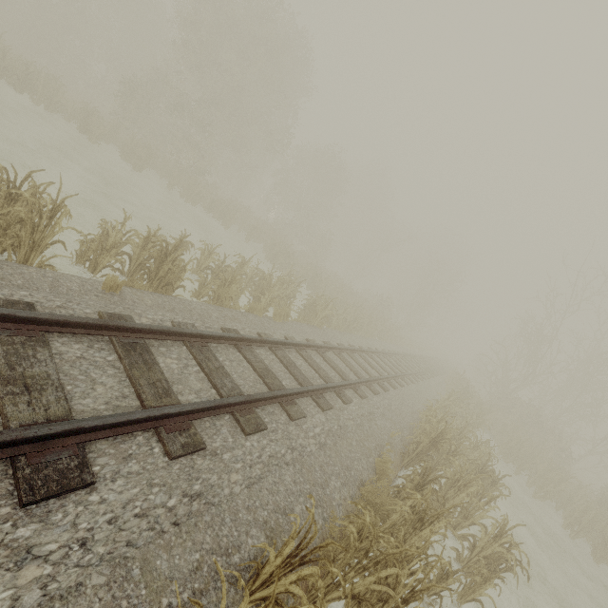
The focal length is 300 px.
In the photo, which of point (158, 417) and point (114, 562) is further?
point (158, 417)

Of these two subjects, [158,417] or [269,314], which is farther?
[269,314]

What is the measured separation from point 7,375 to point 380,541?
14.1 feet

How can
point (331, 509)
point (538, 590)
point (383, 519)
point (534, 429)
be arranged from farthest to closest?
point (534, 429), point (538, 590), point (383, 519), point (331, 509)

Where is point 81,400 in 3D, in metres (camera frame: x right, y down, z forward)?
(-2.31, 1.00, 3.15)

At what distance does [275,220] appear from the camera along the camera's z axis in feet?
108

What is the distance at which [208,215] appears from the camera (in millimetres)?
22406

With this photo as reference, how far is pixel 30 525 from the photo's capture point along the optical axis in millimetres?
2139

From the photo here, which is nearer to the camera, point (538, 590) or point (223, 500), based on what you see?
point (223, 500)

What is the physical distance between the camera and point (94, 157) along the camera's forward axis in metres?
15.9

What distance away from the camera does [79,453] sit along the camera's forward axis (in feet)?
8.75

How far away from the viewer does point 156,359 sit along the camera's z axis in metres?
4.32

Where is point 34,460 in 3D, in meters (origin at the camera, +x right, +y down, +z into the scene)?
(-2.14, 1.24, 2.41)

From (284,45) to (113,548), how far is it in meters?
25.9

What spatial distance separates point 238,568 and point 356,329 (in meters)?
15.5

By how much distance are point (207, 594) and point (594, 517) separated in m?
17.2

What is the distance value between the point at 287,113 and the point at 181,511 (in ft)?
106

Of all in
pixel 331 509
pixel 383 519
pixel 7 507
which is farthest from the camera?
pixel 383 519

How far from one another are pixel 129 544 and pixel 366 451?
16.2 ft

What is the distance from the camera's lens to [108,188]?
13.3 m

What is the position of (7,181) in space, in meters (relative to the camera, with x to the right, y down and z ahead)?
(-4.91, -2.02, 5.03)

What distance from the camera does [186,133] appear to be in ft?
79.8

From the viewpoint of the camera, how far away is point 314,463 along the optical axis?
5.02 meters
